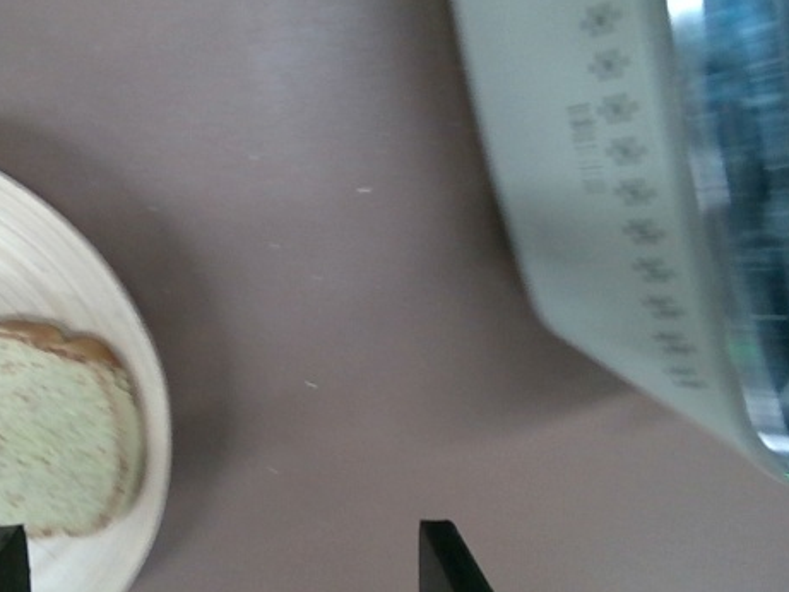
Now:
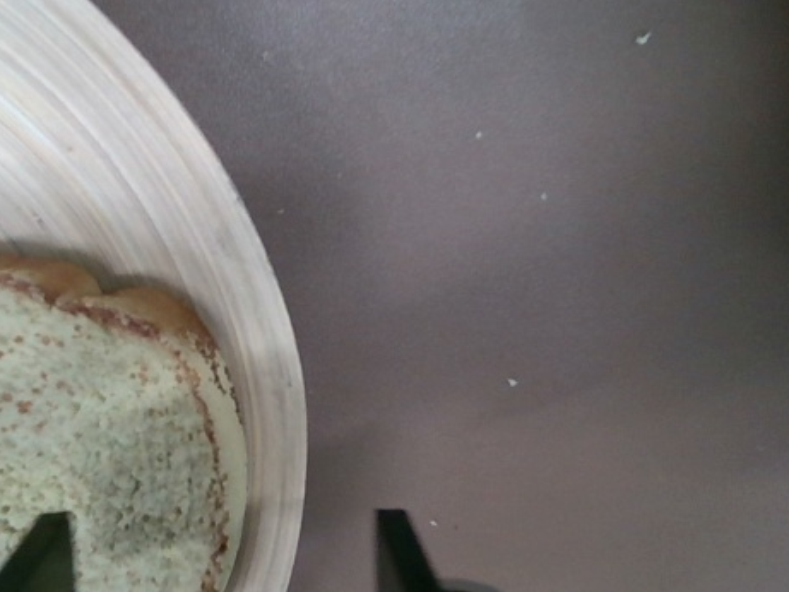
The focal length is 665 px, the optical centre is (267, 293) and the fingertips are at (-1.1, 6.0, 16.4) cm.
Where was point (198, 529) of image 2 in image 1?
[111, 459]
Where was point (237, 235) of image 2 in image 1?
[125, 312]
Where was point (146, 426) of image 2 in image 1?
[83, 407]
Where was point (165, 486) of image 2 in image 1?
[94, 437]
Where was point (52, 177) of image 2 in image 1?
[37, 283]
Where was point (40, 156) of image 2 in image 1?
[31, 274]
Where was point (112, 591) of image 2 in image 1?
[72, 494]
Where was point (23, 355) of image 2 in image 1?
[25, 372]
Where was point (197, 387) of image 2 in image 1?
[107, 387]
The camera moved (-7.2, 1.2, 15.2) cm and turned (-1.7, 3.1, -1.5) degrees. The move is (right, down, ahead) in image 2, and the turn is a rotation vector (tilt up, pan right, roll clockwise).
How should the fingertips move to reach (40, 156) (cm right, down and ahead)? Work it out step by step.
In image 1: (31, 274)
Lens distortion: small
Corrected for the turn = (31, 274) rotated by (1.7, -3.1, 1.5) degrees = (-10, 247)
Parallax in y = 247 − 156 = 91 px
Pixels from centre = 247 − 293 = -46 px
Depth = (focal length × move down − pixels from centre × move ahead) ÷ parallax = (665 × 1.2 − (-46) × 15.2) ÷ 91 = (798 − (-699.2)) ÷ 91 = 1497.2 ÷ 91 = 16.5 cm
Right of the camera = (x − centre x) × depth ÷ focal length = (40 − 267) × 16.5 ÷ 665 = -5.6 cm
Down from the camera = (y − centre y) × depth ÷ focal length = (156 − 293) × 16.5 ÷ 665 = -3.4 cm
Offset = (right, down, depth) − fingertips = (-5.6, -3.4, 16.5) − (-1.1, 6.0, 16.4) = (-4.5, -9.4, 0.1) cm
Between the fingers? no
